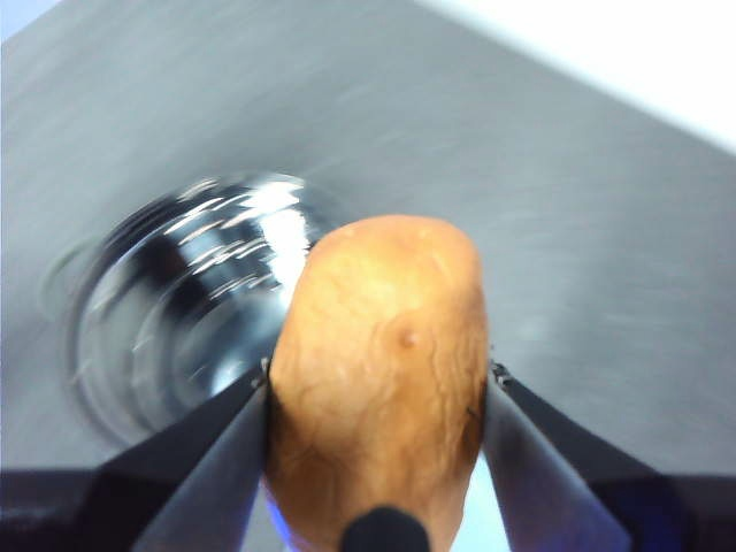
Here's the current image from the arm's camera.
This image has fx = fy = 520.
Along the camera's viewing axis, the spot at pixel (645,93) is 0.646 m out.
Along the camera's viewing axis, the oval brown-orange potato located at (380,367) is 0.104 m out.
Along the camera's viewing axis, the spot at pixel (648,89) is 0.642 m out.
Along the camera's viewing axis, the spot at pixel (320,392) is 0.105 m out.
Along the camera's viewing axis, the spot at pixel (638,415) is 0.490 m out.
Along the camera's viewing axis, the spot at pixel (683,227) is 0.574 m out.
